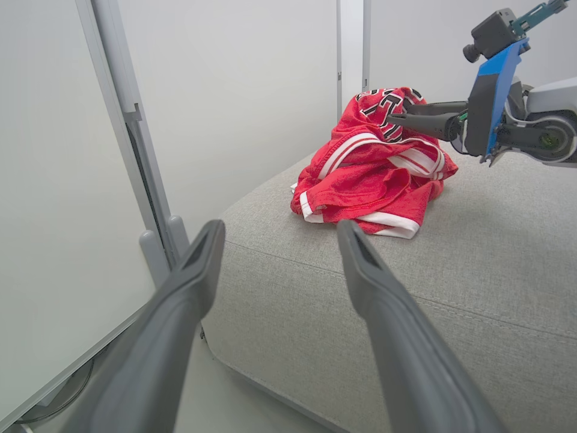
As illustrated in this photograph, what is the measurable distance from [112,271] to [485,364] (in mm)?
633

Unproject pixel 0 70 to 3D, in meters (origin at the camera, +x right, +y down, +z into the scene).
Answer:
(-0.409, -0.207, 0.390)

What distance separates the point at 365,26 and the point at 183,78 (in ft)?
3.026

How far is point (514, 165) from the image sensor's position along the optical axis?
0.450 meters

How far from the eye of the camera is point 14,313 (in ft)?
1.502

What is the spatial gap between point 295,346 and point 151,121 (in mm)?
528

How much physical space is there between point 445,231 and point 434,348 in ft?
0.991

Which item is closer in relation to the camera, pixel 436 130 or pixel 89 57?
pixel 436 130

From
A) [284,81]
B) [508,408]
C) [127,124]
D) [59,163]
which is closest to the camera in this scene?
[508,408]

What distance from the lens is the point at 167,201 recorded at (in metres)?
0.685

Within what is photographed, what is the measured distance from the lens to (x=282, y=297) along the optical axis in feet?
1.148

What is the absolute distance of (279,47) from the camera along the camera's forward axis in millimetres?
931

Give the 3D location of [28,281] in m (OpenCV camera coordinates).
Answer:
(-0.425, 0.106, 0.470)

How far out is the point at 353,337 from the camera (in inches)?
12.14

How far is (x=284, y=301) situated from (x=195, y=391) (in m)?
0.368

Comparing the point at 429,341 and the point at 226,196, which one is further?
the point at 226,196

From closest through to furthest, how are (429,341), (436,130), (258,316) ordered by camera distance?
(429,341) < (436,130) < (258,316)

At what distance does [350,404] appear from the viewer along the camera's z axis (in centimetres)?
34.7

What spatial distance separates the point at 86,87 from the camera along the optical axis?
1.613 feet

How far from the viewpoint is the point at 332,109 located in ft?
4.510

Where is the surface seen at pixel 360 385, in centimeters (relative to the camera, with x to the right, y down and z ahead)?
(8.0, 18.7, 32.4)

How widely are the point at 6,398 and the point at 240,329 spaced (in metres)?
0.427
